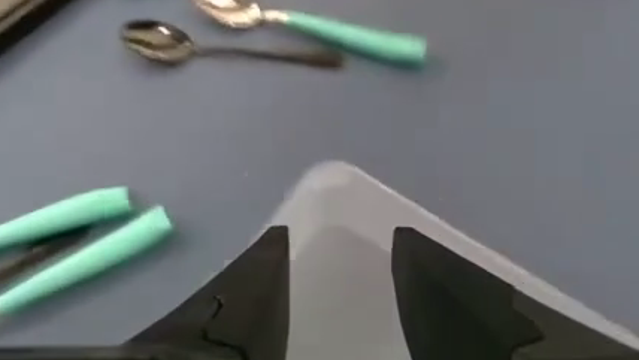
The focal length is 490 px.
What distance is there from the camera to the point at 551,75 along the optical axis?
371 mm

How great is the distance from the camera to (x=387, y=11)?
399 mm

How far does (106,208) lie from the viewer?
30.6 centimetres

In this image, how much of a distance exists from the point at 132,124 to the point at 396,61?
8.06 inches

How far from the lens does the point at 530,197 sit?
1.065 feet

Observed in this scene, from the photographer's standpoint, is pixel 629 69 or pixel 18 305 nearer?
pixel 18 305

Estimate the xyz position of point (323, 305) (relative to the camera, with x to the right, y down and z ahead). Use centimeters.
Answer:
(0.2, 7.4, 29.1)

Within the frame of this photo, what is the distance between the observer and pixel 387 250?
1.002ft

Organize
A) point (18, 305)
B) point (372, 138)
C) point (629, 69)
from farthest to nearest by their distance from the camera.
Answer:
point (629, 69) → point (372, 138) → point (18, 305)

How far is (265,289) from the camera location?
7.4 centimetres

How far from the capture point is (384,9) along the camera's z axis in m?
0.400

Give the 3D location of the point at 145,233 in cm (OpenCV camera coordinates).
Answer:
(-10.8, 3.3, 29.8)

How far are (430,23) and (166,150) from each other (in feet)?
0.763

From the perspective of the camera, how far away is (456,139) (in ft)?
1.130

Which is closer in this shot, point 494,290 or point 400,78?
point 494,290

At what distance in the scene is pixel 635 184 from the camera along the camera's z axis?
33.0 centimetres

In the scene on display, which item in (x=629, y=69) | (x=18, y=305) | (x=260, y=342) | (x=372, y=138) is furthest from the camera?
(x=629, y=69)

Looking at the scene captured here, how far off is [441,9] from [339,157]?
16.6 cm

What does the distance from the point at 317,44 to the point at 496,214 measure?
185 mm

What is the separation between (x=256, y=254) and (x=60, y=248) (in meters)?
0.265

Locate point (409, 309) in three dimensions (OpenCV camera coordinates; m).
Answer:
(0.017, 0.025, 0.095)

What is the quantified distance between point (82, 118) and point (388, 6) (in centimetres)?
25.9

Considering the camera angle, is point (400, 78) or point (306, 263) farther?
point (400, 78)
